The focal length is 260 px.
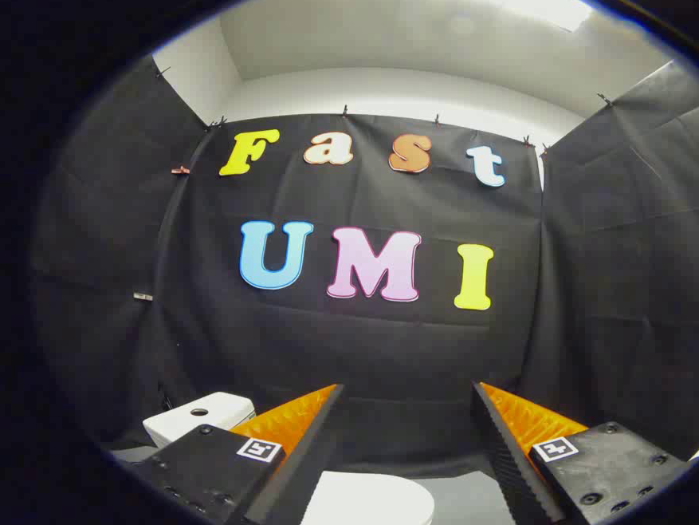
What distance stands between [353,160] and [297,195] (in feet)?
1.007

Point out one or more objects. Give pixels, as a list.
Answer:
- cistern (195, 417)
- closed toilet lid (375, 505)

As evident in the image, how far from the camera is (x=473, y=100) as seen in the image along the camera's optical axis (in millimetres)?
1290

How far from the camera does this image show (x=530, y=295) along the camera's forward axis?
90.2cm

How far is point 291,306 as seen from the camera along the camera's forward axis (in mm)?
996

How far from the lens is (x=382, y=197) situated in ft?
3.442

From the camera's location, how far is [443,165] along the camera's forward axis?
104.8 centimetres

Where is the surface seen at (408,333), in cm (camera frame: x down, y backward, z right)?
(31.9, -94.6, 22.1)

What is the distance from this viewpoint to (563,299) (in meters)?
0.751

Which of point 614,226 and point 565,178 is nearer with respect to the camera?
point 614,226

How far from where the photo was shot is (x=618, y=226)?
50.8 centimetres

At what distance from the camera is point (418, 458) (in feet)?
2.921

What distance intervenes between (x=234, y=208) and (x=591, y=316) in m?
1.540

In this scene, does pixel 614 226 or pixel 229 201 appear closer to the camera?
pixel 614 226

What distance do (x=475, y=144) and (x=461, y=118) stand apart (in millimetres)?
242

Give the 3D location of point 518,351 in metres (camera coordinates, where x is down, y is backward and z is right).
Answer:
(0.452, -0.877, 0.715)

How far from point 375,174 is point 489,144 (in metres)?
0.641
